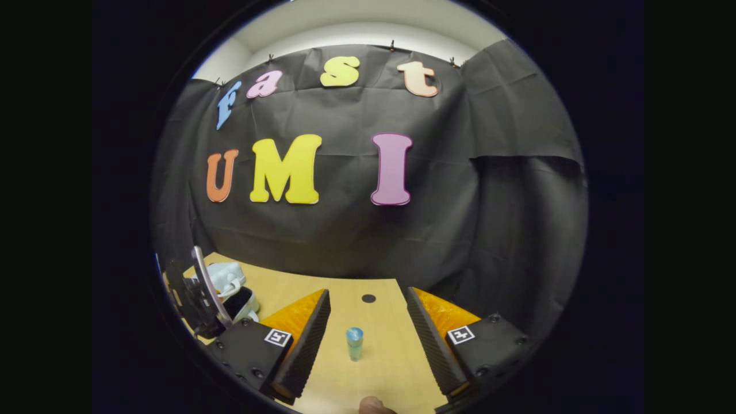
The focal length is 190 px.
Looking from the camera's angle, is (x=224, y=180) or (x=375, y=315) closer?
(x=375, y=315)

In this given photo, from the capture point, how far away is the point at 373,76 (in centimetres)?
64.2

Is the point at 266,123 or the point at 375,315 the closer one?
the point at 375,315

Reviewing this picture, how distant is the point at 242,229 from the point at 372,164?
70.3 cm

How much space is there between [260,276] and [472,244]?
3.464 feet

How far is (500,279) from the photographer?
1.963ft

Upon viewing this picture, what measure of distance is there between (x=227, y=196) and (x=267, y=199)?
0.274 metres

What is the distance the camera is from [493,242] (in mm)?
681

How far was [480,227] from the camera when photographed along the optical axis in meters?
0.759

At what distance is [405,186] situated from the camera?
70.8 cm

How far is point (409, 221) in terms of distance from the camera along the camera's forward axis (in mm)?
742

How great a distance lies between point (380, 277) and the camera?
2.535 feet

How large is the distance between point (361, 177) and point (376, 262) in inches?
16.43

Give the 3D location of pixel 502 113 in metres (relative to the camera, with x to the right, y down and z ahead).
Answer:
(0.586, -0.487, 0.516)

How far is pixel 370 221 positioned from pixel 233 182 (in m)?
0.710

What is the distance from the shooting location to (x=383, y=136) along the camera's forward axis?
670 millimetres

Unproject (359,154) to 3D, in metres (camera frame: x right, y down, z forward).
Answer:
(-0.046, -0.247, 0.677)

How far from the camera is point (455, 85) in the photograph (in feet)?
2.191

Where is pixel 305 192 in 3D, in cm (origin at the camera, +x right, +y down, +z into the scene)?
(-26.7, -8.1, 68.9)

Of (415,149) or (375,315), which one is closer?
(375,315)

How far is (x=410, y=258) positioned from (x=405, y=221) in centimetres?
19.7
